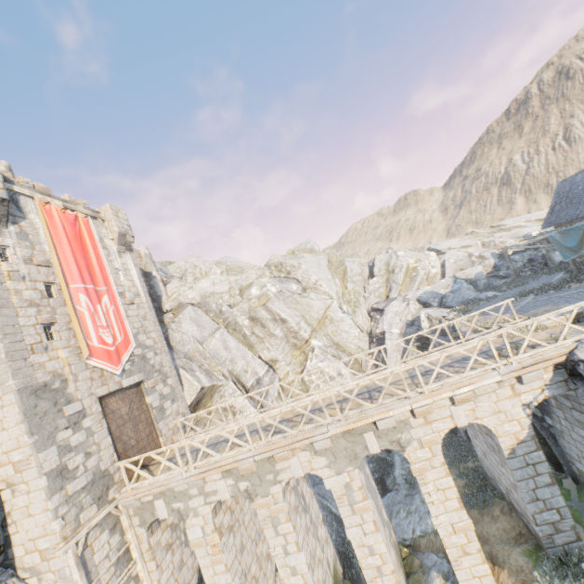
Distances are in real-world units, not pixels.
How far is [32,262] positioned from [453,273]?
32507 mm

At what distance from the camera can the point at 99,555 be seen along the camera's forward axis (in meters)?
10.6

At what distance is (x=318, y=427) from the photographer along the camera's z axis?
11.0 m

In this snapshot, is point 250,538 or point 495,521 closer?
point 495,521

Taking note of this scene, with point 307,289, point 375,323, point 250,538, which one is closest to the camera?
point 250,538

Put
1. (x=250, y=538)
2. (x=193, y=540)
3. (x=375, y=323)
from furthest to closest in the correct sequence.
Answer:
(x=375, y=323)
(x=250, y=538)
(x=193, y=540)

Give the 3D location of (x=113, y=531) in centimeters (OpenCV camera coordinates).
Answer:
(-688, 925, 1144)

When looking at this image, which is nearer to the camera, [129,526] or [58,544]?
[58,544]

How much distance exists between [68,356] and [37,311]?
2148 millimetres

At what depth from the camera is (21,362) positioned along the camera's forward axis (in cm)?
1063

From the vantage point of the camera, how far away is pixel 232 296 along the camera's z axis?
1172 inches

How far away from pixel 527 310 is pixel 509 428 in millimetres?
8667

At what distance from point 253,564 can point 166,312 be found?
59.5 feet

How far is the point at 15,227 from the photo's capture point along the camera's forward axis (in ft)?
40.6

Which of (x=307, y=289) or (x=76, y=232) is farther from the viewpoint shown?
(x=307, y=289)

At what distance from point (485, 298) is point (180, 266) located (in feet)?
92.0

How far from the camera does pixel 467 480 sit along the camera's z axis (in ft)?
46.7

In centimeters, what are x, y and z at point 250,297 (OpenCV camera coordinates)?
(-416, 57, 2948)

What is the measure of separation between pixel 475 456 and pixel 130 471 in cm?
1732

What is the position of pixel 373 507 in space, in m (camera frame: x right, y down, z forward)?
(3.09, 8.17, 11.29)

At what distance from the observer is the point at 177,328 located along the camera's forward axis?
921 inches

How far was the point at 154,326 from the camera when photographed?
732 inches

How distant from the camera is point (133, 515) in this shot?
12078 millimetres
